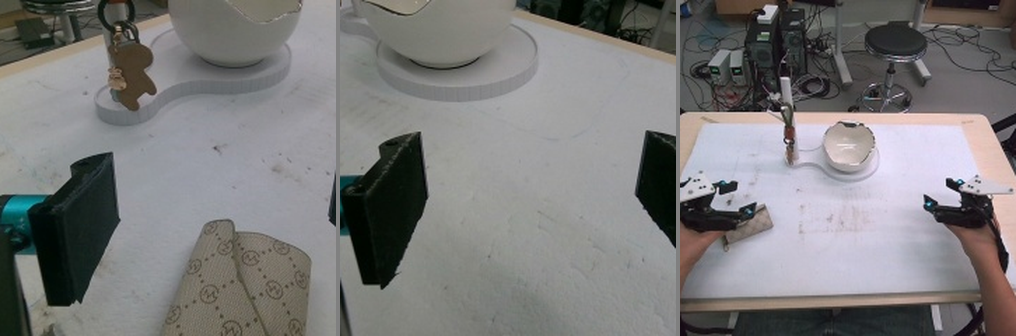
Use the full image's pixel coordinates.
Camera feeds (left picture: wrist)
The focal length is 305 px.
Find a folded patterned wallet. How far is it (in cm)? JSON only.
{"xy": [239, 287], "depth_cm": 13.3}
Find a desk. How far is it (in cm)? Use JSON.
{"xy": [321, 140], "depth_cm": 26.1}
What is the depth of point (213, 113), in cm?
28.7
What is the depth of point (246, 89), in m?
0.314
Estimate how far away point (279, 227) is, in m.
0.195
